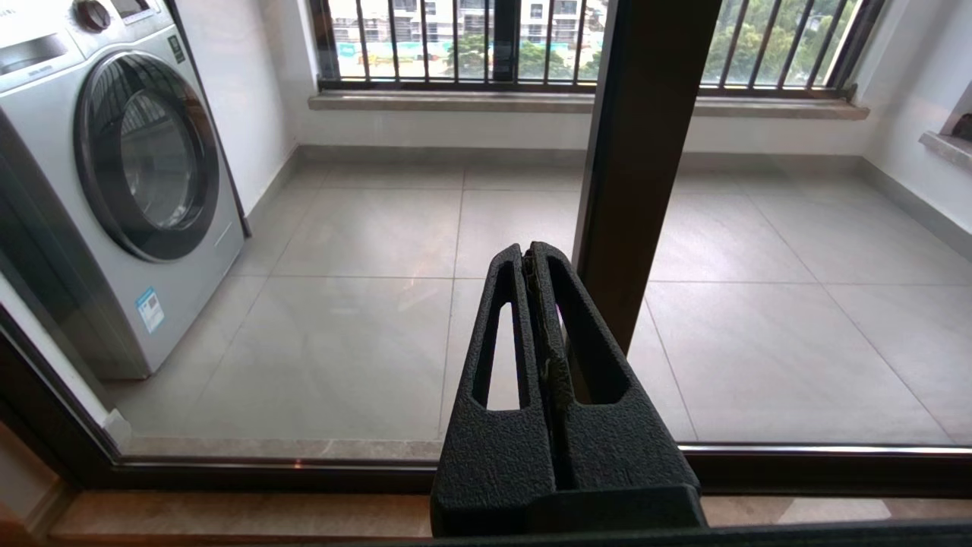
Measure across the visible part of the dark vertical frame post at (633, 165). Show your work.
Physical size ≈ 10.3 cm
Edge pixels: (587, 153), (674, 176)
Size in the image = √((674 − 587)² + (176 − 153)²) = 90 px
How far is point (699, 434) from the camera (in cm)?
113.7
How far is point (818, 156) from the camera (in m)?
2.149
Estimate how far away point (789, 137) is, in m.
2.104
